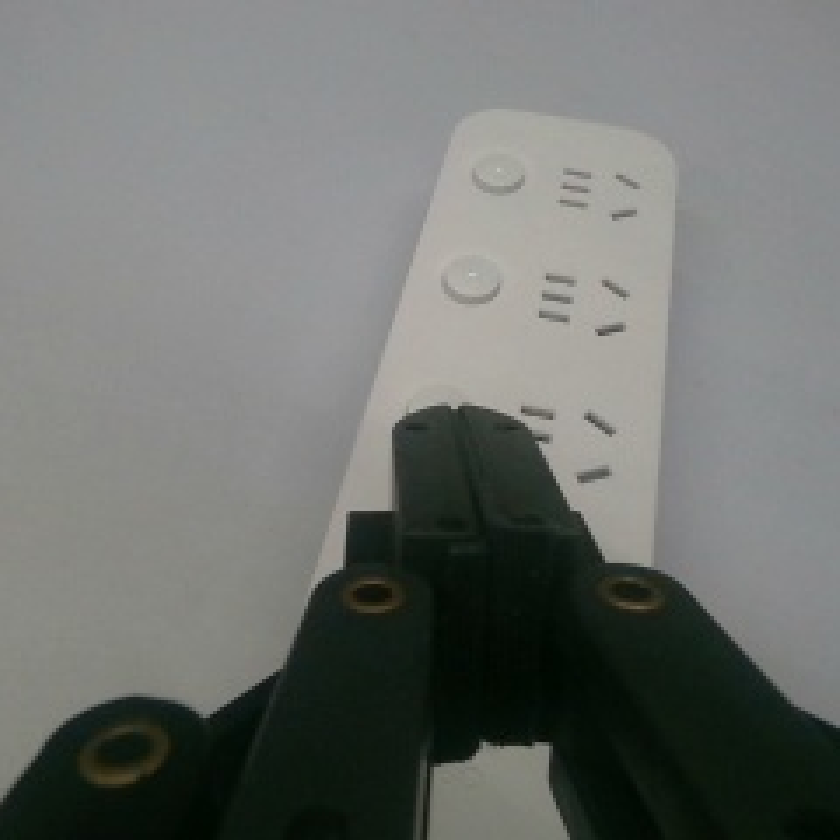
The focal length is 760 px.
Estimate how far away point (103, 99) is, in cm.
29.1
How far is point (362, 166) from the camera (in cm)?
27.2
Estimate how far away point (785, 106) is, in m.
0.296
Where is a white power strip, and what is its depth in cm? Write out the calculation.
Position in the image: (533, 313)
Endpoints: (391, 341), (663, 359)
Size in the image = sqrt((663 - 391)^2 + (359 - 341)^2) = 273 px
Real size: about 7.0 cm
Distance = focal length * real size / size in the image = 760 * 7.0 / 273 = 19.5 cm
